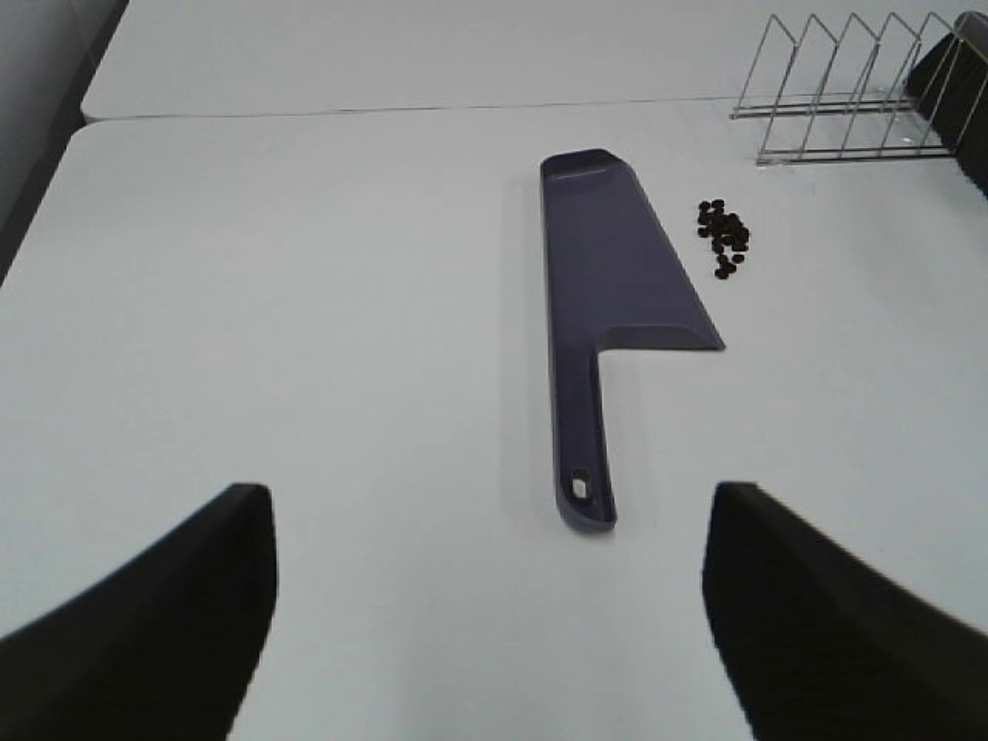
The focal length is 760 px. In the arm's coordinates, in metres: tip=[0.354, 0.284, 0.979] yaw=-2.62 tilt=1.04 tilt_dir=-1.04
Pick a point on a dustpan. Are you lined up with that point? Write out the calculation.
Dustpan: pixel (612, 294)
Going straight down, the gripper lands: below the picture
Gap right in the picture ≈ 0.083 m
Gap up in the picture ≈ 0.285 m
Picture right, in the arm's axes = (cos(yaw), sin(yaw)) = (cos(-2.62), sin(-2.62)) = (-0.867, -0.498)
Picture up, in the arm's axes = (-sin(yaw), cos(yaw)) = (0.498, -0.867)
Move = gap right × picture right + gap up × picture up = 0.083 × (-0.867, -0.498) + 0.285 × (0.498, -0.867) = (0.070, -0.288) m
Goal = tip + move = (0.354, 0.284) + (0.070, -0.288) = (0.424, -0.004) m
Length of the move = √(0.070² + (-0.288)²) = 0.296 m
Lined up (within 0.02 m)? 0.296 ≥ 0.02, so no
